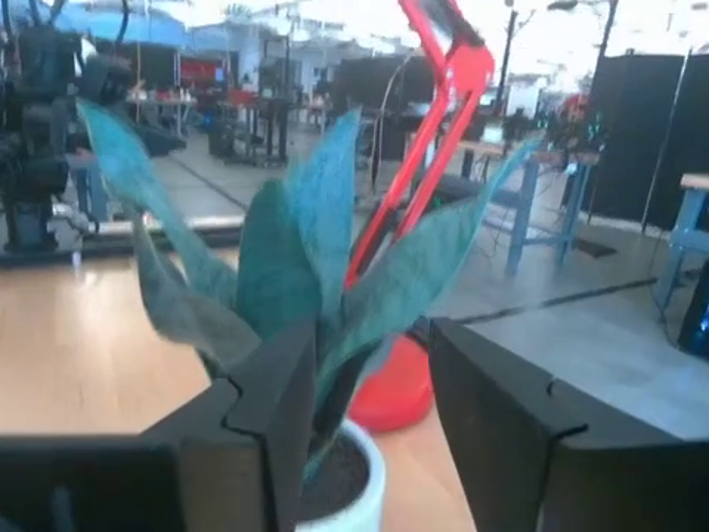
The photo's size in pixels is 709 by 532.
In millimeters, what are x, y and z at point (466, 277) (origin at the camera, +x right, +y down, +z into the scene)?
(758, 76, 3333)

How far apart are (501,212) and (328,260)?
3.834 metres

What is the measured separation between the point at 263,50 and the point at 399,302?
5043mm

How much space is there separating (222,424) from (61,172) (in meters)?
0.687

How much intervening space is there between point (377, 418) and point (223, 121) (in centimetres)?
484.2

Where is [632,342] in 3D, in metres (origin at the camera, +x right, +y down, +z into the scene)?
(1.477, 0.405, 2.611)

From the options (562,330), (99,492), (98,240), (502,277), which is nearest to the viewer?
(99,492)

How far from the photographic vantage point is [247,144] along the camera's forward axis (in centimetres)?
484.6

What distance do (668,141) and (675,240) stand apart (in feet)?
5.933

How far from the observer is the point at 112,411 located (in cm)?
35.8

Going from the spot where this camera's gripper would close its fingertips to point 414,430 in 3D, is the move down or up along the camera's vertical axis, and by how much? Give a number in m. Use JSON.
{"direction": "down", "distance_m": 0.108}

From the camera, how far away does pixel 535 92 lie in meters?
4.124

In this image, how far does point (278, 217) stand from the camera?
188 mm

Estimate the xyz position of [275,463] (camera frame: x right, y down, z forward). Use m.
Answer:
(-0.011, 0.027, 0.065)

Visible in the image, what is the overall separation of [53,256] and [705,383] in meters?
2.632

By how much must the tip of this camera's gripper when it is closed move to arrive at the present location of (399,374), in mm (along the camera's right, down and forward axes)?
(34, 76, 313)

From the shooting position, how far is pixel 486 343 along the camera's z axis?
3.55 inches

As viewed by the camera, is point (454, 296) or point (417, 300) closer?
point (417, 300)

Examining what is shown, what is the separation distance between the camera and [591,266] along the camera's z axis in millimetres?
3791

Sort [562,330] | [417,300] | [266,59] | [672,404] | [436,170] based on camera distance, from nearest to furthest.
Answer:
[417,300], [436,170], [672,404], [562,330], [266,59]

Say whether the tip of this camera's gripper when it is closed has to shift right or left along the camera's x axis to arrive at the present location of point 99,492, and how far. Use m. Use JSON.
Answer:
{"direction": "left", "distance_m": 0.024}

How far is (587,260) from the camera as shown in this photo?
395.2 centimetres

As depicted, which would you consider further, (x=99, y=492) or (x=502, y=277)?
(x=502, y=277)

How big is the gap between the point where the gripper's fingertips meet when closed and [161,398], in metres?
0.328

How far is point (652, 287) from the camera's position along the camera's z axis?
11.413 feet

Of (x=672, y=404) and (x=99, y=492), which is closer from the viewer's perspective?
(x=99, y=492)

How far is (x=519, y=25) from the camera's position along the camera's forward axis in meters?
4.000
